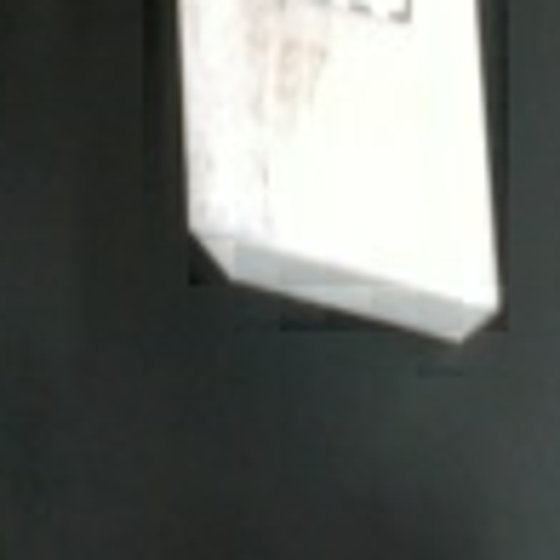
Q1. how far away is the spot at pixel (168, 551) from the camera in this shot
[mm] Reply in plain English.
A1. 136 mm.

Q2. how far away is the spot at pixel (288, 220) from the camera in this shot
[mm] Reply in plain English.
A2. 101 mm.

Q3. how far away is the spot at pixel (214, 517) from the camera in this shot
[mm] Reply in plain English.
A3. 135 mm.

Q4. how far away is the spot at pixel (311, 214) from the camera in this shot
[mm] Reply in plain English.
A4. 101 mm.

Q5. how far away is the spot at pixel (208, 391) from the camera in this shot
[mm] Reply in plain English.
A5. 136 mm.

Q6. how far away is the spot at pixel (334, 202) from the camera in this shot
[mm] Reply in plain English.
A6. 101 mm.

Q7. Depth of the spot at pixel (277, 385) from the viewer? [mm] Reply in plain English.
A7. Around 136 mm.

